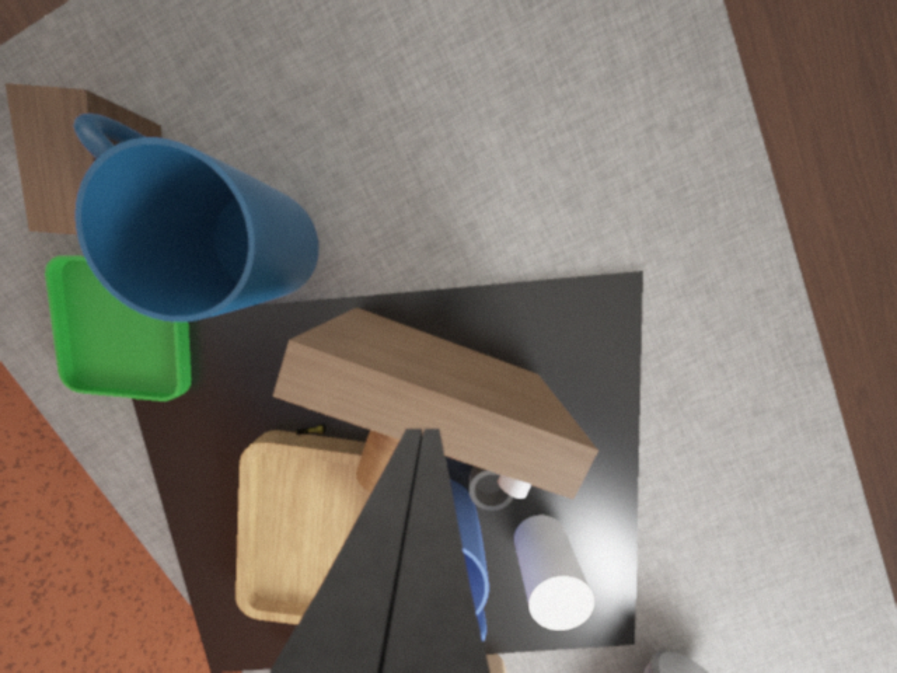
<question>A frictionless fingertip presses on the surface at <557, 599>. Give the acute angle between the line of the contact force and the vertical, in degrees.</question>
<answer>0 deg</answer>
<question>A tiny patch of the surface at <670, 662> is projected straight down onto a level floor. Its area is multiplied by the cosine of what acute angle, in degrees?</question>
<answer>90 deg</answer>
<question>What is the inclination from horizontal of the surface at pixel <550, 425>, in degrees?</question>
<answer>90 deg</answer>
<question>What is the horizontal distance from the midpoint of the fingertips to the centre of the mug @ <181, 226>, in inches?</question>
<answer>5.6in</answer>
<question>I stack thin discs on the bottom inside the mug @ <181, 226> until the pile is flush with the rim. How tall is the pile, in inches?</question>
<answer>3.4in</answer>
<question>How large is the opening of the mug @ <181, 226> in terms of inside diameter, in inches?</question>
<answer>3.0in</answer>
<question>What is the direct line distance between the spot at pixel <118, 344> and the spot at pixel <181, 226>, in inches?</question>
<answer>4.6in</answer>
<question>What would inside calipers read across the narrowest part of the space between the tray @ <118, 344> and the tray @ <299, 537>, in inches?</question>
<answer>2.5in</answer>
